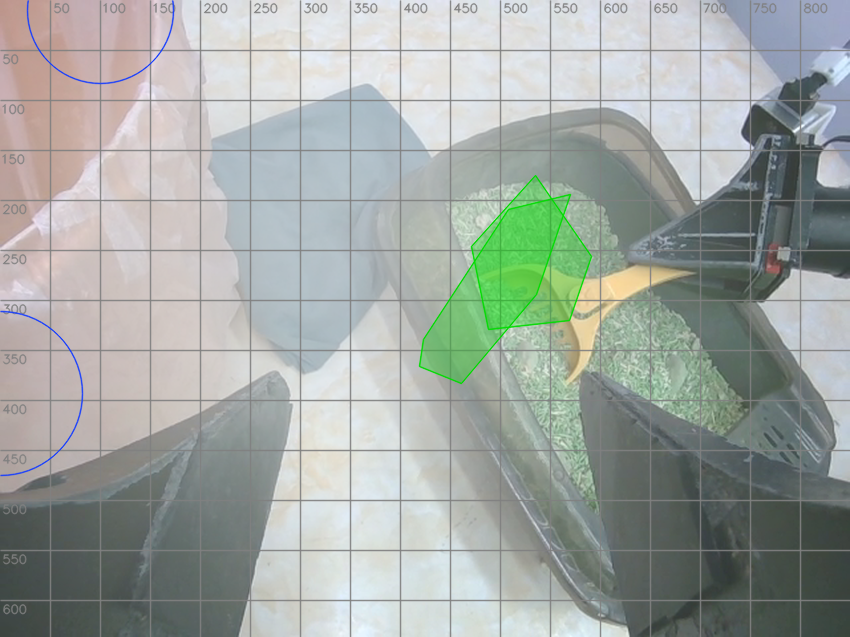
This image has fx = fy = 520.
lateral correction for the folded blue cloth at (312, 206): Left.
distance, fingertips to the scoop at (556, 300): 0.250 m.
